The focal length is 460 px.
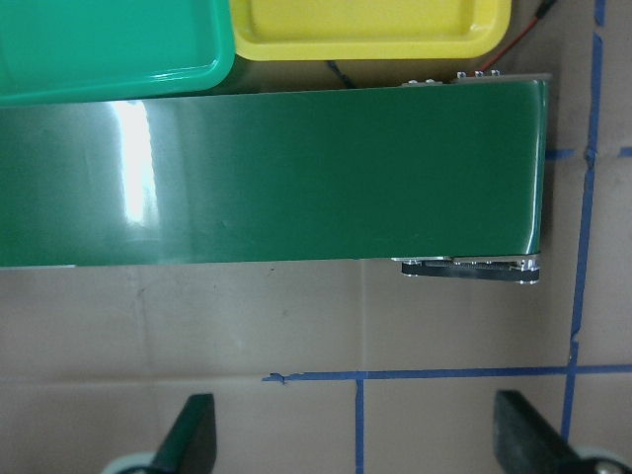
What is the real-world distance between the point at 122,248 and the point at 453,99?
0.32m

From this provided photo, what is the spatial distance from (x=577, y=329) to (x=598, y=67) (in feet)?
0.91

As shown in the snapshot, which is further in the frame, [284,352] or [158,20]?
[284,352]

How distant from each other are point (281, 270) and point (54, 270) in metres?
0.25

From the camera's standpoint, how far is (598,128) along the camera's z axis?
45.6 centimetres

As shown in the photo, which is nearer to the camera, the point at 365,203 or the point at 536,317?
the point at 365,203

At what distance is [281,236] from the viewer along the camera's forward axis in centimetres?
41.4

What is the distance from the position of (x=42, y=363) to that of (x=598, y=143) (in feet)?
2.15

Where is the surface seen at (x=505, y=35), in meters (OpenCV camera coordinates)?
(0.177, -0.192, 0.439)

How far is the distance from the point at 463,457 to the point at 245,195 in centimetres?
41.0

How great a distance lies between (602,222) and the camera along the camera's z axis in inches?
18.82

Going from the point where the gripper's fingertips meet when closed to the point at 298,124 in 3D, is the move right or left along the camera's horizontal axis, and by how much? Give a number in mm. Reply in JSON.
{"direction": "left", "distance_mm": 31}

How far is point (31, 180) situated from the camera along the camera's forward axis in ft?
1.33

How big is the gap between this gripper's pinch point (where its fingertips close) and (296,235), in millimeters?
263

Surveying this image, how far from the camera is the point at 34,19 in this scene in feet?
1.45

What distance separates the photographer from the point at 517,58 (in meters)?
0.44

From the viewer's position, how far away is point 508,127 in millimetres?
386

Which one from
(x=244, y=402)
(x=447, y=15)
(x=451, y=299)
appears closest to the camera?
(x=447, y=15)

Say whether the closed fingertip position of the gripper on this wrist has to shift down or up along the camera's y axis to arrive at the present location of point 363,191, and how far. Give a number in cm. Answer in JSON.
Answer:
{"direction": "up", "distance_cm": 9.8}

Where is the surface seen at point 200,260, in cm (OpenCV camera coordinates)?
(-11.1, 2.4, 42.0)

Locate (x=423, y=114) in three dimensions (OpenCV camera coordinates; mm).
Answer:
(86, -101, 386)

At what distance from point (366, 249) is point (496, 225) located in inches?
4.58

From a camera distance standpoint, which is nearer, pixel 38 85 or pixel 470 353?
pixel 38 85

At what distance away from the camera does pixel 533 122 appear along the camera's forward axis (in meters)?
0.38

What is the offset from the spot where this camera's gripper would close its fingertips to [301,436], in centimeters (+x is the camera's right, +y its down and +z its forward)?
(-3.5, 18.3, 38.6)

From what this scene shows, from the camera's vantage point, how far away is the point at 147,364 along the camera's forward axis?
0.53 meters

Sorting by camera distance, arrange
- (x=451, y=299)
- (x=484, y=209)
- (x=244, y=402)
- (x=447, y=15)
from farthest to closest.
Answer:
(x=244, y=402), (x=451, y=299), (x=447, y=15), (x=484, y=209)
